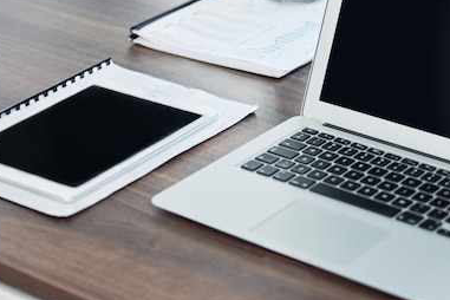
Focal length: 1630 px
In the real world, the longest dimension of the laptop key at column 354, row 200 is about 0.09 m.
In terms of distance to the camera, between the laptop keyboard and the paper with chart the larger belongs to the paper with chart.
